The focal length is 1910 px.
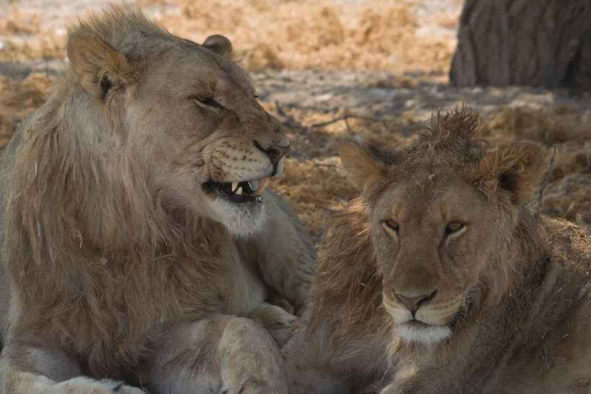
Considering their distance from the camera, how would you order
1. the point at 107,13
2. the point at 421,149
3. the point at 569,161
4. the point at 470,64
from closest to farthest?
the point at 421,149
the point at 107,13
the point at 569,161
the point at 470,64

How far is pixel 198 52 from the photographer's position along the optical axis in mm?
7211

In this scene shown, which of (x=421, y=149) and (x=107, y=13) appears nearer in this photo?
(x=421, y=149)

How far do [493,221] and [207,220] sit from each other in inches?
68.9

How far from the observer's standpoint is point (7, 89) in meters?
14.8

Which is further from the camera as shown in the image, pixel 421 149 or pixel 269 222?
pixel 269 222

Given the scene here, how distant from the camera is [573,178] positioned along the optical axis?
1109 centimetres

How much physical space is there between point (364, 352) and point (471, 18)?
8971 millimetres

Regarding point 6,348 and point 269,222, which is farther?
point 269,222

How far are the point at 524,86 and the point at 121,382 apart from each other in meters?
9.61

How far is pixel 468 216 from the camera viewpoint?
589cm

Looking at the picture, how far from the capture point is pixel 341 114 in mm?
14664

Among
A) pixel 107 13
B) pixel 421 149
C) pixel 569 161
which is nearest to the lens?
pixel 421 149

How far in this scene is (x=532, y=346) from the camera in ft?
21.8

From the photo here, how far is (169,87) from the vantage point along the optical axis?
6.92m

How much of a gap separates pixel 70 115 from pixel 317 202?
4.34 meters

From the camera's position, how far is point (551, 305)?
673cm

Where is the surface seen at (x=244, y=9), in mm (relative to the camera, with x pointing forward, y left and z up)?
(23281, 621, 2282)

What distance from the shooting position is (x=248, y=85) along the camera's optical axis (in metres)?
7.32

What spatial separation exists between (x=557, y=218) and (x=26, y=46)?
457 inches

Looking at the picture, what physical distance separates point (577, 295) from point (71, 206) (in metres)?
1.90

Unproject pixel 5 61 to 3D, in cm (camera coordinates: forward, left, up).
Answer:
(1812, 275, 129)

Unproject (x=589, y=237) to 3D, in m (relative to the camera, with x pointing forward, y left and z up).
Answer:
(7.50, -1.15, -0.16)
